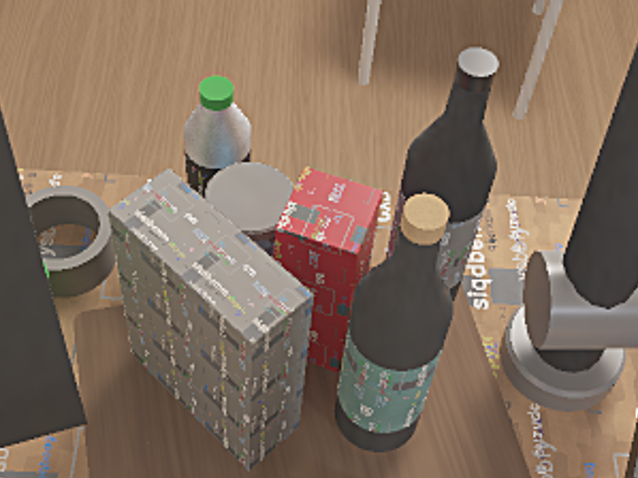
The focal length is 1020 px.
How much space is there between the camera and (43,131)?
2.313m

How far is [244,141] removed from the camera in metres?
0.928

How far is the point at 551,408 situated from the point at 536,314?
108 mm

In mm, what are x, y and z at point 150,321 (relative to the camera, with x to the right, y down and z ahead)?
(-139, 68, 840)

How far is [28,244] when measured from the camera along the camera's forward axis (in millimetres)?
556

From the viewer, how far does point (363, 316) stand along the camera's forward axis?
2.475 ft

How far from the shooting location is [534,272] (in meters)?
0.882

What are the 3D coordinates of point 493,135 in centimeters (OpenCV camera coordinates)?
(40.8, -24.2, 239.3)

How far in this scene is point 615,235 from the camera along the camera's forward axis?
77.8cm

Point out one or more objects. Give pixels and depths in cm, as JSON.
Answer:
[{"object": "box", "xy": [212, 316], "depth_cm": 72.8}]

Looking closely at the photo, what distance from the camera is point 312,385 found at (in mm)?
934

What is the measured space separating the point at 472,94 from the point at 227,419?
32.8cm

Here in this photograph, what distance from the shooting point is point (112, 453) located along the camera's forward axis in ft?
2.895
